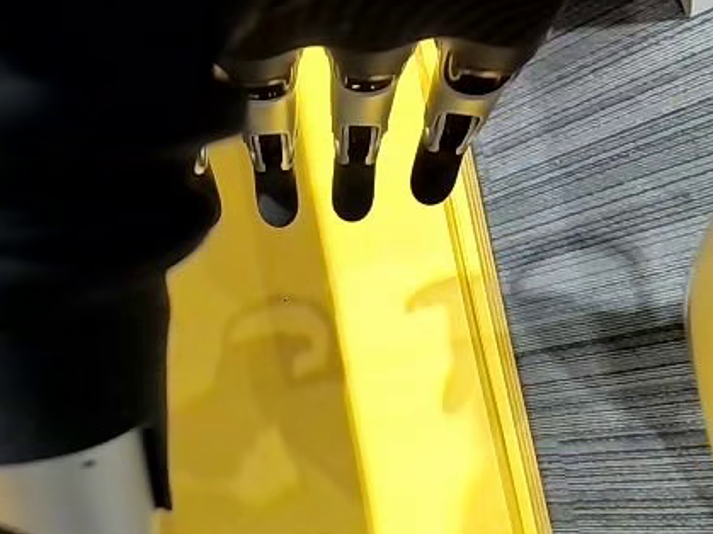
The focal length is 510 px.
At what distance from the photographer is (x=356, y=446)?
1.454ft

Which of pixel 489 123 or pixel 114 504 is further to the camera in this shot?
pixel 489 123

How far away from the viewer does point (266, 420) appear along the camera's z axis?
1.608ft

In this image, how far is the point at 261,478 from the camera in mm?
491

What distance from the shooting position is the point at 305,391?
18.50 inches

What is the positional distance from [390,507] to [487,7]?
1.404 ft

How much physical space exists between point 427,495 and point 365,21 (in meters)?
0.412

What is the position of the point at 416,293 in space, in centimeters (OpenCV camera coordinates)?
(4.8, 2.3, 43.0)

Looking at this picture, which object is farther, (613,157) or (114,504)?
(613,157)

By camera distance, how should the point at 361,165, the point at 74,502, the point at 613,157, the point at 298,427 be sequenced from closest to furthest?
the point at 74,502 < the point at 361,165 < the point at 298,427 < the point at 613,157

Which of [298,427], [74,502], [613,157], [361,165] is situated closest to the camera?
[74,502]

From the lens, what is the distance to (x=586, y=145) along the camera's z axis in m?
0.574

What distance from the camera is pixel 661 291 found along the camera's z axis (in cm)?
54.3

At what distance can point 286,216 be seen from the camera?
0.166m

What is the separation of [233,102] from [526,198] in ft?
1.927

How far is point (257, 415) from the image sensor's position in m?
0.496

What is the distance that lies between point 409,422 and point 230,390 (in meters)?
0.198

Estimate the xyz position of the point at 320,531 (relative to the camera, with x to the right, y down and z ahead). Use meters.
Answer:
(-0.034, 0.246, 0.460)

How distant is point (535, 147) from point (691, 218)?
0.557ft

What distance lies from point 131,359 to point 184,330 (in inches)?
20.83

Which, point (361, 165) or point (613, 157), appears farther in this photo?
point (613, 157)

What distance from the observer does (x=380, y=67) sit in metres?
0.105

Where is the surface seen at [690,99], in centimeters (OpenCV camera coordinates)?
(31.7, -15.9, 52.6)
